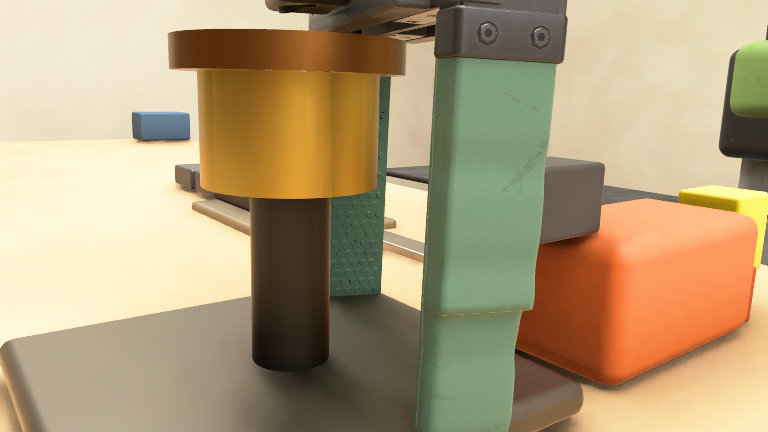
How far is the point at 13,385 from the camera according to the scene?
7.76 inches

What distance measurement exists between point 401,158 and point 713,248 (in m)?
3.484

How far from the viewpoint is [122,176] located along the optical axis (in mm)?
731

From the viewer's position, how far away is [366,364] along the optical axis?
213mm

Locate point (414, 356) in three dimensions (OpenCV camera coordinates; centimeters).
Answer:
(1.0, 4.8, 22.0)

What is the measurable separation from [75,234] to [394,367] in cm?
32.4

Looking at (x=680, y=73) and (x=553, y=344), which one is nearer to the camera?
(x=553, y=344)

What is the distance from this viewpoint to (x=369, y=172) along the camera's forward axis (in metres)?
0.195

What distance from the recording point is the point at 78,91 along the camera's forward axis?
2.660 metres

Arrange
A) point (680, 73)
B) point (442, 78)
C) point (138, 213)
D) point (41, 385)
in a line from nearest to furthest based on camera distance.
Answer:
1. point (442, 78)
2. point (41, 385)
3. point (138, 213)
4. point (680, 73)

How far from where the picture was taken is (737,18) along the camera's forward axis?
2.553 m

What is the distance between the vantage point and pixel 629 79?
2.958 m

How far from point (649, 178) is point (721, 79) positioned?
0.518m

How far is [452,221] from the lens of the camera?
0.148 m

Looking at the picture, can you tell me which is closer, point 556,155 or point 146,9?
point 146,9

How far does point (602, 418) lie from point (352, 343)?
88 mm

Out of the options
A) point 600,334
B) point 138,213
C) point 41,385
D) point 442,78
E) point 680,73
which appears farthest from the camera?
point 680,73

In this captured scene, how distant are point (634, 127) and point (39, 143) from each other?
2571 mm

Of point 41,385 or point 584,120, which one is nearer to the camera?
point 41,385

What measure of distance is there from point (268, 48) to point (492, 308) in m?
0.086

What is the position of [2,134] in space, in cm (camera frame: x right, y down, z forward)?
(-150.1, -32.1, 252.6)

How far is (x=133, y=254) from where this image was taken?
0.399 meters

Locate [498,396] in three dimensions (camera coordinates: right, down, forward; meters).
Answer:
(0.029, 0.046, 0.165)
